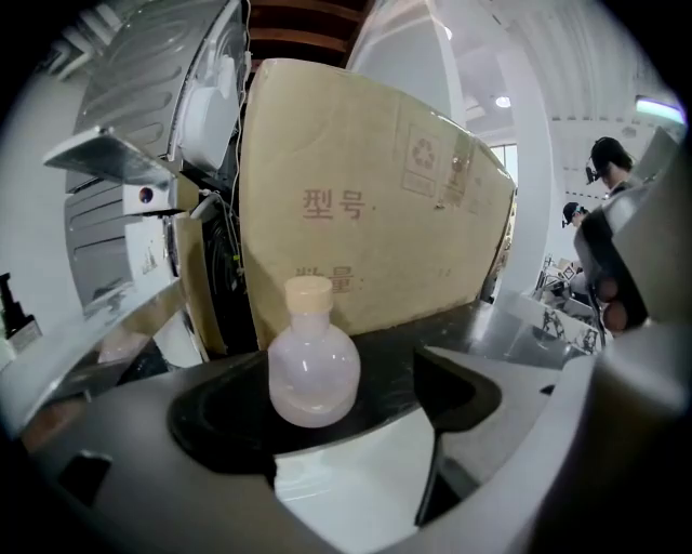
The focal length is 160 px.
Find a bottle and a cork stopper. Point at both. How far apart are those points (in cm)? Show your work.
Bottle: pixel (314, 358), depth: about 7.8 cm
Cork stopper: pixel (308, 294), depth: about 9.3 cm
Offset in the image plane: about 3.2 cm
Depth offset = 9.3 - 7.8 = 1.5 cm
Distance = sqrt(offset in the image plane^2 + depth offset^2) = sqrt(3.2^2 + 1.5^2) = 3.5 cm
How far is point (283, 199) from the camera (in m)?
0.127
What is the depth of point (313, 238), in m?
0.149
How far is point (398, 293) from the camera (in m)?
0.217
